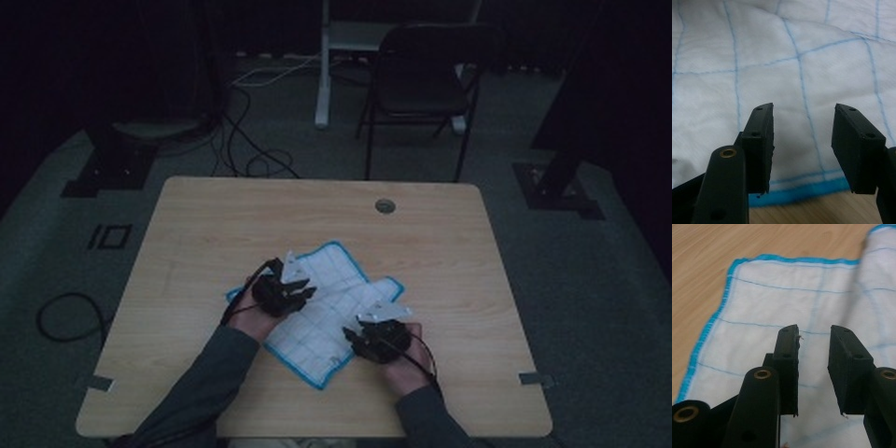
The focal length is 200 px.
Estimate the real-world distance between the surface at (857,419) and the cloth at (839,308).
9.5 cm.
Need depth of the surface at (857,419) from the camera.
13.7 cm.
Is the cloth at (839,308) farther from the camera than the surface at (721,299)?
No.
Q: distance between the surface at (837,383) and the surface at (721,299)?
16.2 cm.
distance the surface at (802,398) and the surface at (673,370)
11.4 cm.
